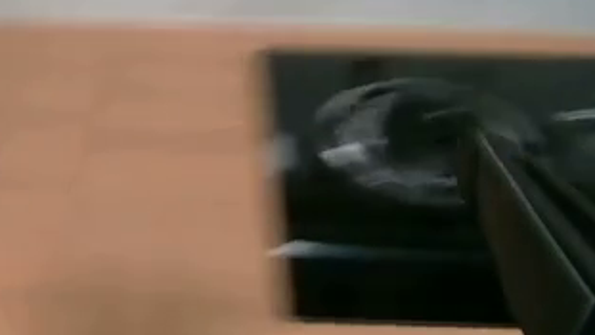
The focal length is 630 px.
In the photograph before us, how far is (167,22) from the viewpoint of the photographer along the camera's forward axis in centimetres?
83.7

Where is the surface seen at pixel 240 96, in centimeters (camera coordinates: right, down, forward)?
(-6.7, -8.0, 70.8)

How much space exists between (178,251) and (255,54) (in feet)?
1.092

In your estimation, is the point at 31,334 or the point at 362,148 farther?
the point at 362,148

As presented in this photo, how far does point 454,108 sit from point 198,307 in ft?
1.244

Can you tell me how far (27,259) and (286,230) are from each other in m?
0.227

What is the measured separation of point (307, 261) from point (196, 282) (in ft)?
0.321

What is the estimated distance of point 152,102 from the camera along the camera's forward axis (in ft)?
2.259

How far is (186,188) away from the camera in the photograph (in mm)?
589

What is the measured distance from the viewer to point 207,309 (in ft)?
1.612

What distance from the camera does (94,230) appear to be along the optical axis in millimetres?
532

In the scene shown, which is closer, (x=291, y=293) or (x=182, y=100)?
(x=291, y=293)

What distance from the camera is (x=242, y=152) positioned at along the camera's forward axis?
638 millimetres

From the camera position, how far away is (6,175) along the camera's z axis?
0.571m

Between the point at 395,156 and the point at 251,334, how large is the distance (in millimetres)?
259

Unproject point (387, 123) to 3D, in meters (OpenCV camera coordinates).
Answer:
(0.091, -0.047, 0.686)

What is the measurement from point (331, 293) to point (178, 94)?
1.003ft

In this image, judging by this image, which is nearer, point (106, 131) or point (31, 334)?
point (31, 334)

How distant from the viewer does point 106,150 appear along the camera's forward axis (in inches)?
24.27

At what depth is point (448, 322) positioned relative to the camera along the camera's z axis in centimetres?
52.2

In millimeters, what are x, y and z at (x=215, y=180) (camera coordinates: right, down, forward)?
(-81, 13, 601)
